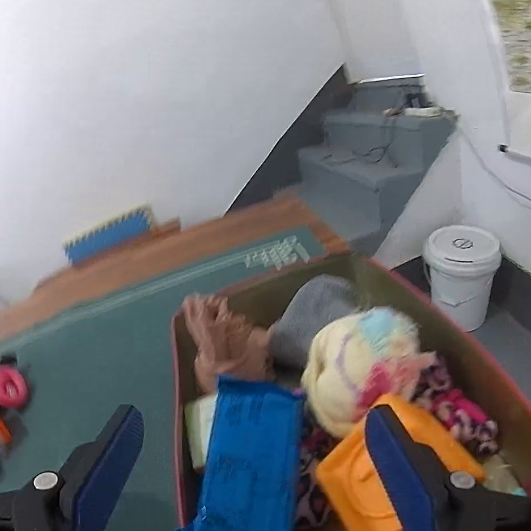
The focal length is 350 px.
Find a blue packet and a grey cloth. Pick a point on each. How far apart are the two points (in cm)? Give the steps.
Blue packet: at (249, 474), depth: about 14.2 cm
Grey cloth: at (311, 310), depth: about 24.4 cm
Offset in the image plane: about 8.6 cm
Depth offset = 24.4 - 14.2 = 10.2 cm
Straight-line distance = sqrt(offset in the image plane^2 + depth offset^2) = sqrt(8.6^2 + 10.2^2) = 13.3 cm
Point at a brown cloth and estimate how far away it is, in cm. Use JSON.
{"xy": [226, 344], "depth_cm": 21.6}
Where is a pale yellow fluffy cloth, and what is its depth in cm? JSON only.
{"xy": [351, 361], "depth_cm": 16.2}
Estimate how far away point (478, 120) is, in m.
0.915
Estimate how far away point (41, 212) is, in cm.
174.6
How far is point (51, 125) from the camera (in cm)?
149.9
